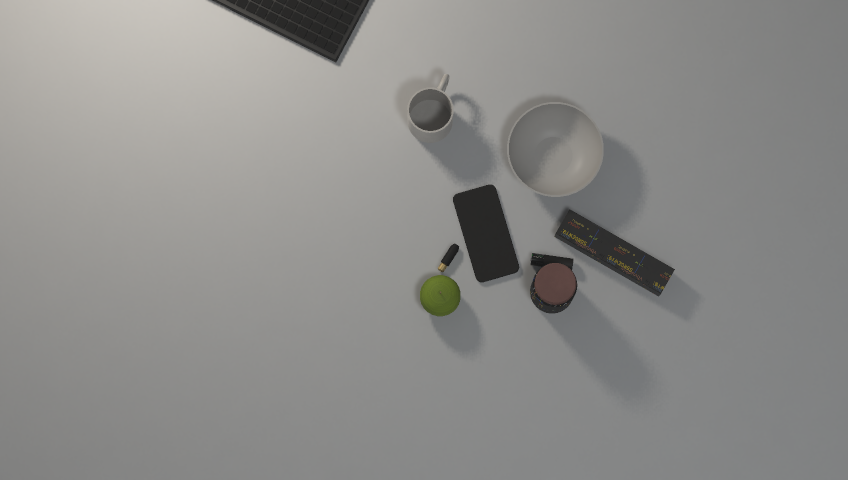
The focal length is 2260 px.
The scene depth at the mug seen at (x=430, y=113) is 3.83 m.
The bowl seen at (x=555, y=149) has a depth from the camera of 3.82 m.
The depth of point (x=179, y=330) is 3.77 m.
Relative to the camera, the battery seen at (x=548, y=259) sits at a depth of 3.77 m.
In the real scene, the mug seen at (x=430, y=113) and the plug seen at (x=448, y=257) are separated by 0.25 m, point to point.
The range from the camera to point (x=292, y=34) is 3.84 m.
